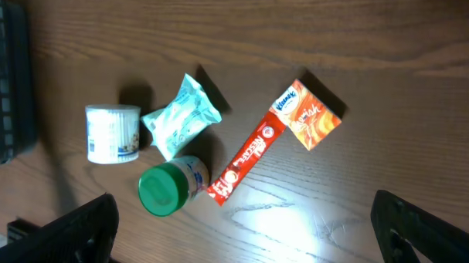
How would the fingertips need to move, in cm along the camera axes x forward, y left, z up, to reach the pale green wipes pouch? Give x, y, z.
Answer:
(27.1, 9.5, 3.4)
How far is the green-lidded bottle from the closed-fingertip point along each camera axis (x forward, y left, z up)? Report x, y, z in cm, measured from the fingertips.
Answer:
(21.5, 8.2, -3.8)
